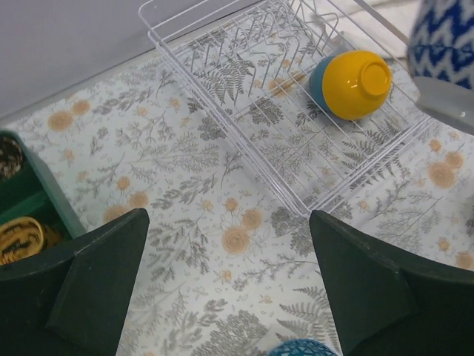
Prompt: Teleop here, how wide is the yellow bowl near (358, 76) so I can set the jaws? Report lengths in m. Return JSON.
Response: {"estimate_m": 0.099}

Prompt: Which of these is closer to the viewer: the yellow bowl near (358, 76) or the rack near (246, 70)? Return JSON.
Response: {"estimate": "yellow bowl"}

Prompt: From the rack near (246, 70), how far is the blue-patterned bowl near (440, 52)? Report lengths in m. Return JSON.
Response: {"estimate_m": 0.405}

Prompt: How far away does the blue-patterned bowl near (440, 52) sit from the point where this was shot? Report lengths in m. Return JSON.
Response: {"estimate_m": 0.169}

